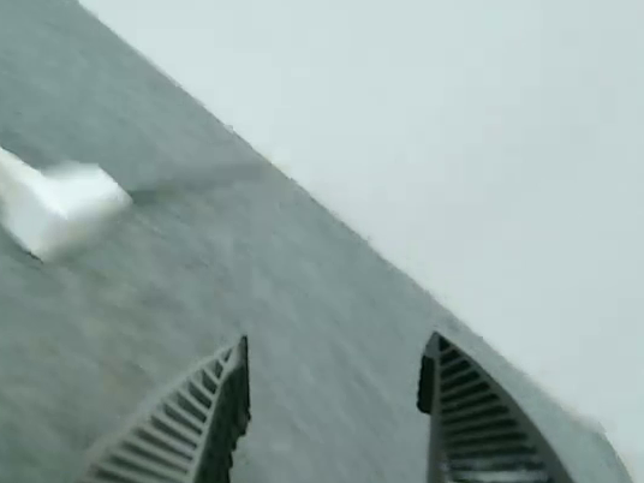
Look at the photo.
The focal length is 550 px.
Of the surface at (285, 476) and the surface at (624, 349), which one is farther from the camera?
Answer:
The surface at (624, 349).
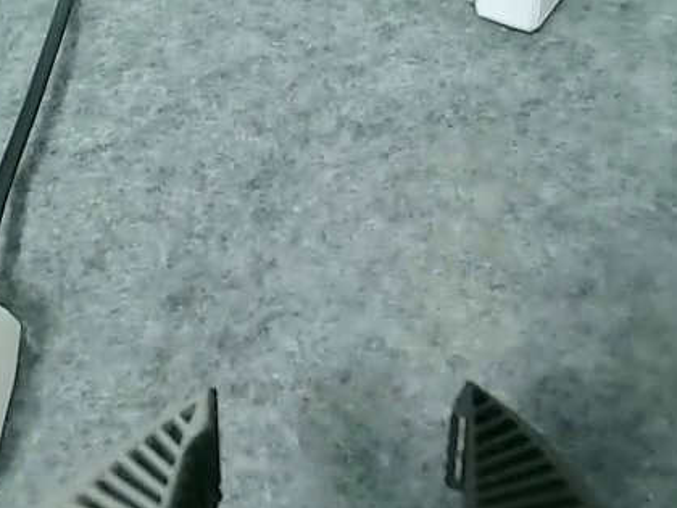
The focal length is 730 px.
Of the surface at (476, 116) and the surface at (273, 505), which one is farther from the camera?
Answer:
The surface at (476, 116).
